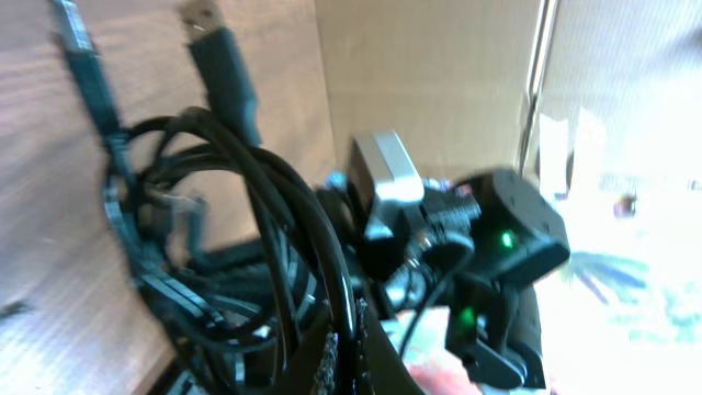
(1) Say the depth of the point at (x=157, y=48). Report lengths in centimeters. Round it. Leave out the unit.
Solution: 38
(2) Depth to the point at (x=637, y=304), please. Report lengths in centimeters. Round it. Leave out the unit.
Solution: 93
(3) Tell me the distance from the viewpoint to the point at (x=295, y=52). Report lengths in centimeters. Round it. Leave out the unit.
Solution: 67
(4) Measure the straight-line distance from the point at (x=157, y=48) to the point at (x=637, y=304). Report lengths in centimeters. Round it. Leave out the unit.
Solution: 120
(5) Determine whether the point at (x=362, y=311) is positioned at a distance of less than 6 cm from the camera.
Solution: no
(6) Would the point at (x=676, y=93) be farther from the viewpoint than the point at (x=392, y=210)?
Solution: yes
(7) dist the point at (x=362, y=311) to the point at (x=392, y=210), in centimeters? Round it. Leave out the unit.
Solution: 9
